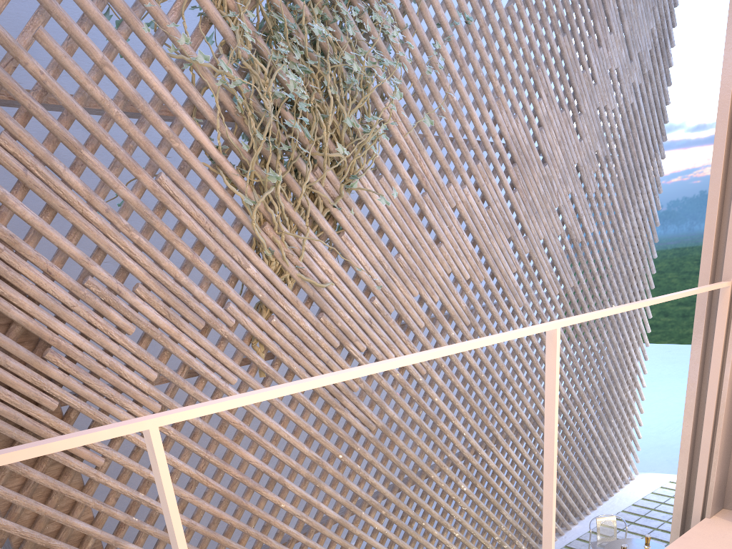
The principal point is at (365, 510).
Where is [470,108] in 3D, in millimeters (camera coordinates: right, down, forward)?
(473, -1833, 2677)

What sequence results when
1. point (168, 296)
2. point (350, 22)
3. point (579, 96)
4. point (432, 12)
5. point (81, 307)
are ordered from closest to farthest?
1. point (81, 307)
2. point (168, 296)
3. point (350, 22)
4. point (579, 96)
5. point (432, 12)

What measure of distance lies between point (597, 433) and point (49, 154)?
411cm

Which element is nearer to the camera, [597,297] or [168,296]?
[168,296]

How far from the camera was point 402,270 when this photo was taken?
8.43 ft

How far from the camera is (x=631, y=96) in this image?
3.75m

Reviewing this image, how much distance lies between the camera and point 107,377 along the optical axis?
175cm

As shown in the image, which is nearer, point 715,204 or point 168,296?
point 715,204

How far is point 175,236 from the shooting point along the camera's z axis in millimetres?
1813

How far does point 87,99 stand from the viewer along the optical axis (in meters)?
1.63

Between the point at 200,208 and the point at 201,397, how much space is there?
0.59 m

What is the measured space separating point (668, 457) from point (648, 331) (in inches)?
55.6

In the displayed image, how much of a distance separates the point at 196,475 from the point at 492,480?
1.96m

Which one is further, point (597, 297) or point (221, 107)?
point (597, 297)

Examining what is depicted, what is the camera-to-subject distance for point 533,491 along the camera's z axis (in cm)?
402

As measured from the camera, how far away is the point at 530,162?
3.10m

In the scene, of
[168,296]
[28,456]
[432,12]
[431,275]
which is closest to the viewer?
[28,456]

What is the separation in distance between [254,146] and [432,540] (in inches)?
80.5

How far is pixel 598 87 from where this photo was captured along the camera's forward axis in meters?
3.46

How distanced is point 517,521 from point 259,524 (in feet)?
5.68

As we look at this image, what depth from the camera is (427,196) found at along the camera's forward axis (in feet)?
8.48

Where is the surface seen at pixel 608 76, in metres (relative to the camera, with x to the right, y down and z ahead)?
(1.44, -2.59, 3.50)

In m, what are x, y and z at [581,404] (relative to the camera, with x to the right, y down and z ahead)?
(1.52, -0.75, 4.14)
